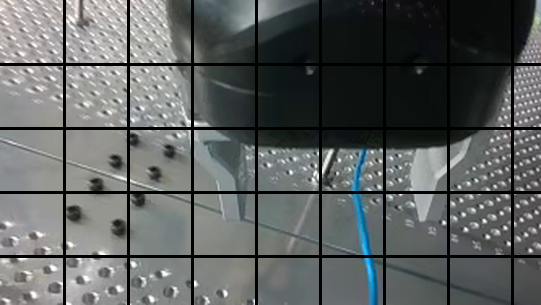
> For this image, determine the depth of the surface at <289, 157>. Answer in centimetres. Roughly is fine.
44 cm.
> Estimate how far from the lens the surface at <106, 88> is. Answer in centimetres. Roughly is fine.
45 cm.
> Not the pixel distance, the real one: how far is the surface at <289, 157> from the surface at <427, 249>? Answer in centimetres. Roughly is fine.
14 cm.
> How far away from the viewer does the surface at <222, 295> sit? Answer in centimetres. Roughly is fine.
31 cm.
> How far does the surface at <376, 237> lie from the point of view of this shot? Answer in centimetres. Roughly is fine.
39 cm.
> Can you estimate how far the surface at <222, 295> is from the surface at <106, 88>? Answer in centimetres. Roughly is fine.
23 cm.
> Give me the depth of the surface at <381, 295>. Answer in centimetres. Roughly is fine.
34 cm.
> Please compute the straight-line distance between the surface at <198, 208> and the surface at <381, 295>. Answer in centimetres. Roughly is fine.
15 cm.
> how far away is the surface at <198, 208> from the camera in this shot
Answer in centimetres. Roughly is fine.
36 cm.
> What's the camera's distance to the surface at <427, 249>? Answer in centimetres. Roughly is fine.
39 cm.
